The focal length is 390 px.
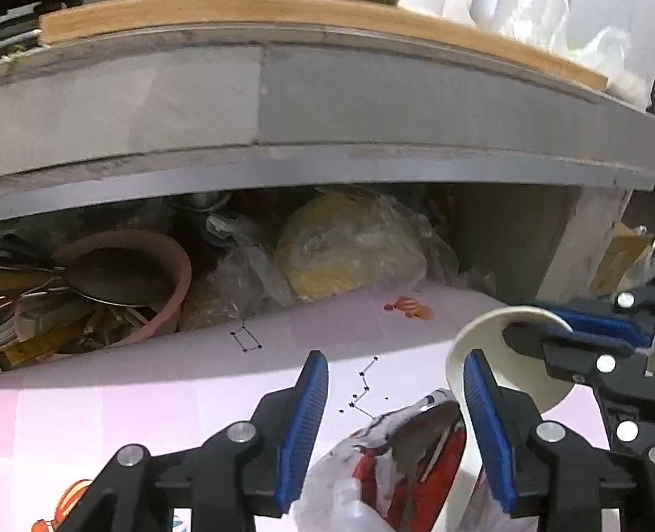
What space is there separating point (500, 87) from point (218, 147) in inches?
7.39

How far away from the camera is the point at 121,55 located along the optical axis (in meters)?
0.16

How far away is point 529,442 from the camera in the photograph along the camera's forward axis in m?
0.07

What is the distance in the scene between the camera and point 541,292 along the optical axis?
0.48 m

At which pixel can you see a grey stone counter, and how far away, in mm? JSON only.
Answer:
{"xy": [270, 100], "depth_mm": 196}

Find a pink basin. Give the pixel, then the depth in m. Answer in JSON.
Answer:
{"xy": [183, 277], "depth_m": 0.508}

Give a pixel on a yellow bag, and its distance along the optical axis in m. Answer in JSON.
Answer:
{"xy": [351, 250], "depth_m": 0.459}

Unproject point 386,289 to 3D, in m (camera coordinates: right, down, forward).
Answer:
(0.072, 0.029, 0.470)

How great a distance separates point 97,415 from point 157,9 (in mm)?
321

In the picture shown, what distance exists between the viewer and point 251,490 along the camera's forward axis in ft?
0.22

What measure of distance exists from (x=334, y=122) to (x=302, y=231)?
26.0cm

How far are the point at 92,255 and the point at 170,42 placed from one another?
17.44 inches

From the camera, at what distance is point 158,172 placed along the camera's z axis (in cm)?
23.7

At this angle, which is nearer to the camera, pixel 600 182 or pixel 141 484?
pixel 141 484

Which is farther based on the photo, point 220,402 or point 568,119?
point 220,402

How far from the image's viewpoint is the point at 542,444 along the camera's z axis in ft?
0.22

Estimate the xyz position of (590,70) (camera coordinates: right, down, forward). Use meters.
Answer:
(0.225, -0.179, 0.251)

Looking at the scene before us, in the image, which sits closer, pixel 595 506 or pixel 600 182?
pixel 595 506

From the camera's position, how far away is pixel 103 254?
0.51 m

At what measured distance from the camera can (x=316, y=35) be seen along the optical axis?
181 mm

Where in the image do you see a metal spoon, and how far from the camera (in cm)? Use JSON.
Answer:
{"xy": [417, 441], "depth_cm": 15.6}
